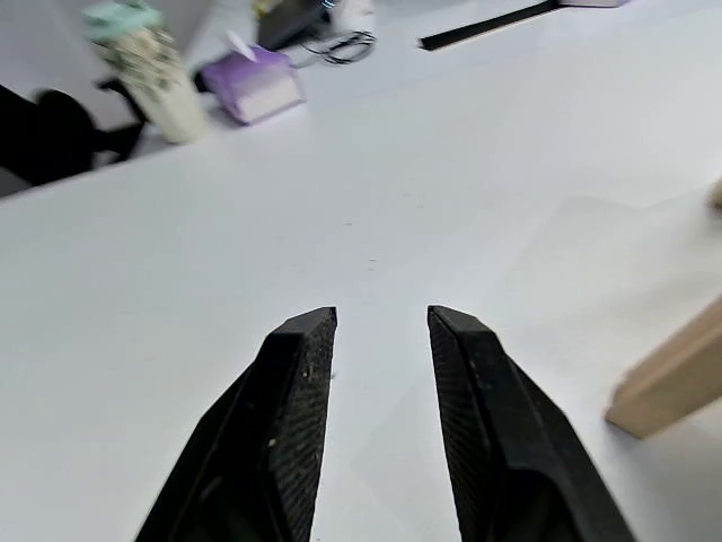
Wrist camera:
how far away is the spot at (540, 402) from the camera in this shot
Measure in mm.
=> ~61 millimetres
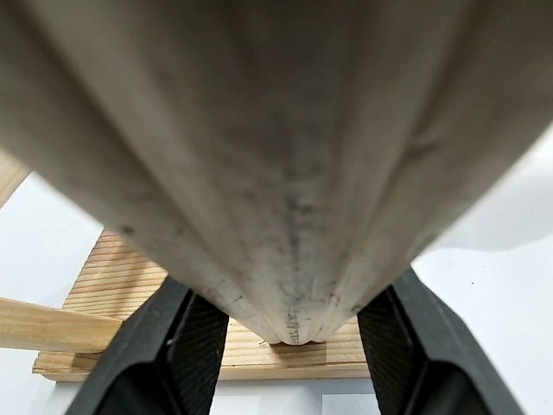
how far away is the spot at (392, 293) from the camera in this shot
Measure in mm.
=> ~65 millimetres
